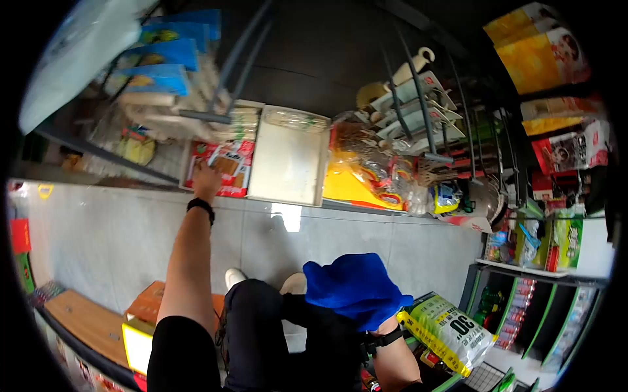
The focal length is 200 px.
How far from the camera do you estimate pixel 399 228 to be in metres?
1.085

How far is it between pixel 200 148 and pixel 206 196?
30.0 centimetres

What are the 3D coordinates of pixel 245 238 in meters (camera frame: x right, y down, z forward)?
(-0.296, 0.184, 0.829)

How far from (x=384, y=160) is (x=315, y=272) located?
52.4 centimetres

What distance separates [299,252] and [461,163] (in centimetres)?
75.4

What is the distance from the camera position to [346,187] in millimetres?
872

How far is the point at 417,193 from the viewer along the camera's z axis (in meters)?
0.807

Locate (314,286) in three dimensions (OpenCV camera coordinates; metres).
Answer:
(0.002, 0.156, 0.323)

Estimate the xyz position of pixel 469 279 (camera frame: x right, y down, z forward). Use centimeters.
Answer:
(129.3, 69.6, 118.9)

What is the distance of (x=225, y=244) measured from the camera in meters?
0.796

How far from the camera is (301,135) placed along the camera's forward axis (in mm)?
721

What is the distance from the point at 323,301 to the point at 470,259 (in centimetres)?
162.9

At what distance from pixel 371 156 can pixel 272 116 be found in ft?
1.251

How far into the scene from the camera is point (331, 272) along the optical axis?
0.311 m

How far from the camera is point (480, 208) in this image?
2.246 ft

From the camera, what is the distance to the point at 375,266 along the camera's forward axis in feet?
0.936

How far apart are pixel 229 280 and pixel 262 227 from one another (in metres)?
0.279

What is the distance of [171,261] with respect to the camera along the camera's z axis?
0.789 ft
